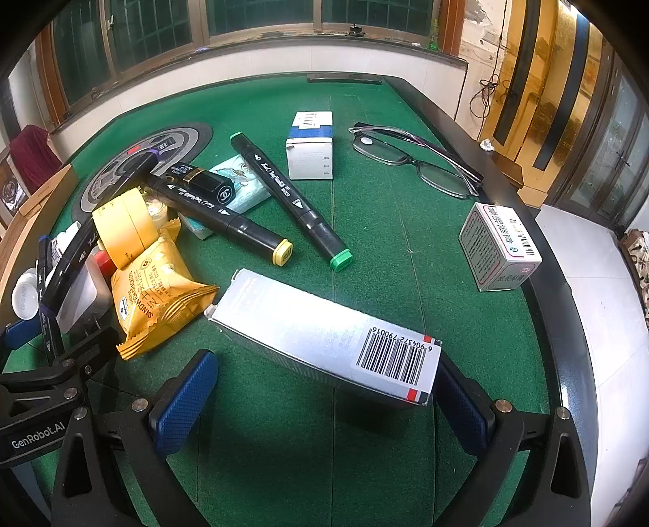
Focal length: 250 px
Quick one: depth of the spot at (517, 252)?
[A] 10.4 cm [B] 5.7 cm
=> [A] 10.4 cm
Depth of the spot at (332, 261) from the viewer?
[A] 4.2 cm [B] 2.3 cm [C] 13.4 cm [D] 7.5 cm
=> [C] 13.4 cm
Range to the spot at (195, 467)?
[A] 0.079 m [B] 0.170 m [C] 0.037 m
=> [A] 0.079 m
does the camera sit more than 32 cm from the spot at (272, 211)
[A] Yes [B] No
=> [B] No
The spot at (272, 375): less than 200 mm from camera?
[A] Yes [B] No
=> [A] Yes
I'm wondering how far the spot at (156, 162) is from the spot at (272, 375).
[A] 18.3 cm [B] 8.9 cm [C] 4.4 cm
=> [A] 18.3 cm
